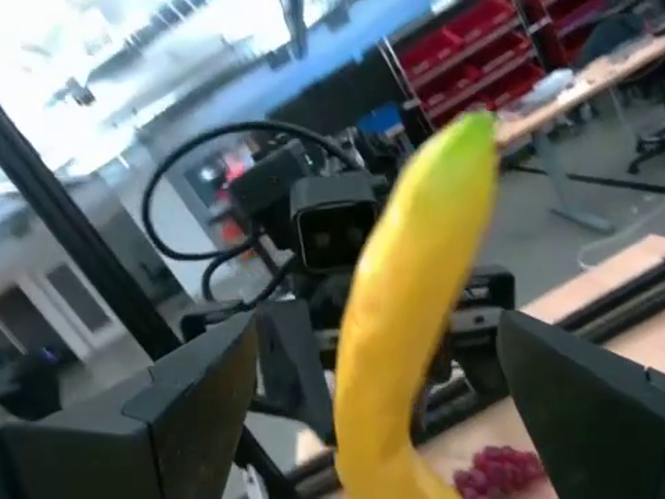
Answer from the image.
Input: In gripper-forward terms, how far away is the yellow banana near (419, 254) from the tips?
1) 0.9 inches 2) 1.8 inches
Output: 2
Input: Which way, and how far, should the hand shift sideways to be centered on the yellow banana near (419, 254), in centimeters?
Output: 1.9 centimeters right
